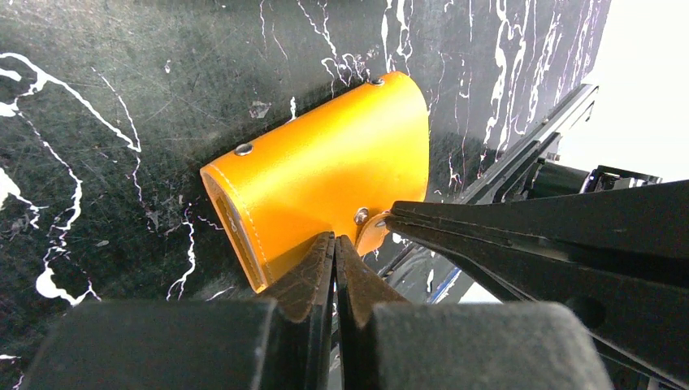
the metal stud seen at (244, 148) depth from viewpoint (mm) ... 125
L/R of the metal stud seen at (244, 148) w.r.t. gripper ... left
